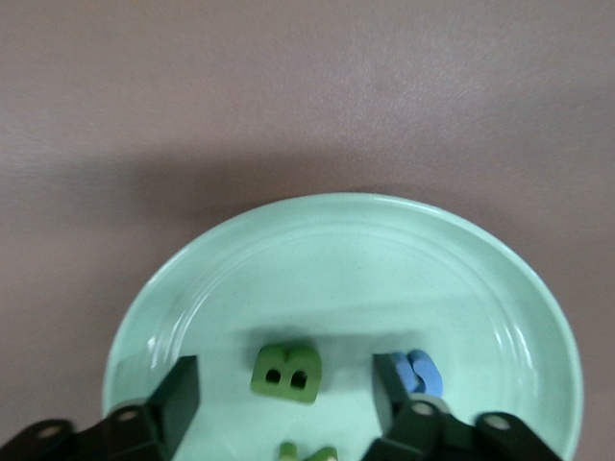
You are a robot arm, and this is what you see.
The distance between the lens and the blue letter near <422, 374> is 167 millimeters.
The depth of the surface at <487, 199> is 156 millimeters.
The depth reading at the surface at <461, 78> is 145 millimeters.
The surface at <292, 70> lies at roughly 144 millimeters from the camera.
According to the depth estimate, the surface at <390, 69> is 144 millimeters from the camera.
